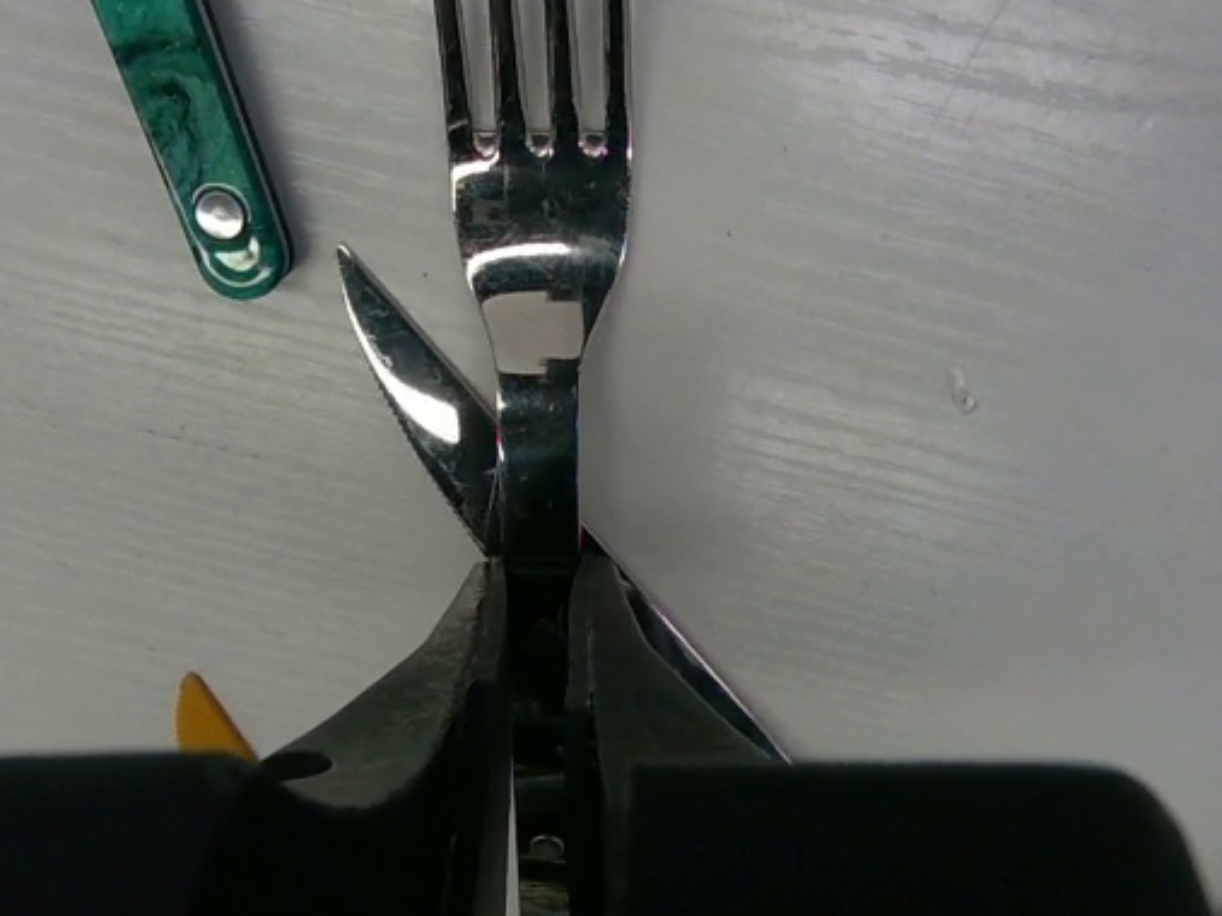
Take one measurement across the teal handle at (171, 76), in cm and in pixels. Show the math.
True span: about 1.3 cm
Endpoints: (129, 93), (225, 56)
Apparent span = sqrt((225 - 129)^2 + (93 - 56)^2) = 103 px
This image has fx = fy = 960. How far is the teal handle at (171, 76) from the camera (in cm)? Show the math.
Distance = focal length * true span / apparent span = 960 * 1.3 / 103 = 12.1 cm
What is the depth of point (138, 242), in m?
0.132
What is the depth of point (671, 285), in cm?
13.3
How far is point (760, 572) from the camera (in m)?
0.152
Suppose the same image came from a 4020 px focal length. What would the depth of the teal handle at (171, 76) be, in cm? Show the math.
Distance = focal length * true span / apparent span = 4020 * 1.3 / 103 = 50.7 cm
